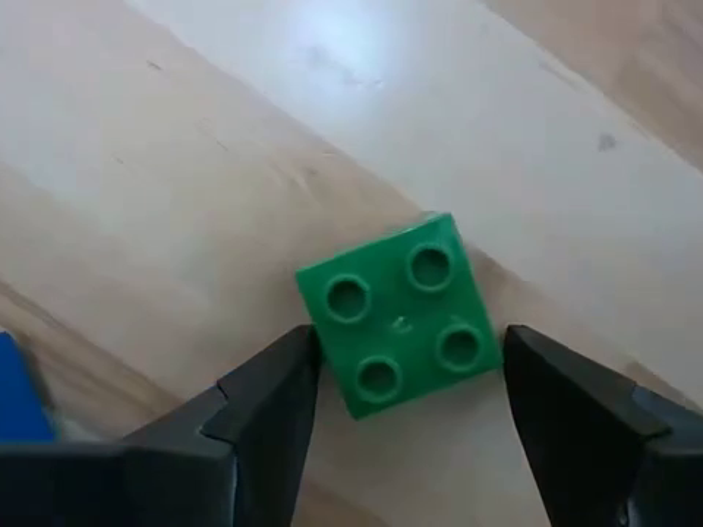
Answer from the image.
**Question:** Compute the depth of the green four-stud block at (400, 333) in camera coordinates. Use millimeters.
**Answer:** about 95 mm

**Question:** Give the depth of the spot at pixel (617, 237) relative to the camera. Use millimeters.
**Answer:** about 113 mm

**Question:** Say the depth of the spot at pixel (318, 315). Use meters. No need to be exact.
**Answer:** about 0.10 m

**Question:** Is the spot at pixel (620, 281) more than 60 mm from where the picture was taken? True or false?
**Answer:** true

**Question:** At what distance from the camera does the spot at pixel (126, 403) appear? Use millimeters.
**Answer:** about 117 mm

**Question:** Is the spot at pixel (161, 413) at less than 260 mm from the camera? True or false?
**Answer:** true

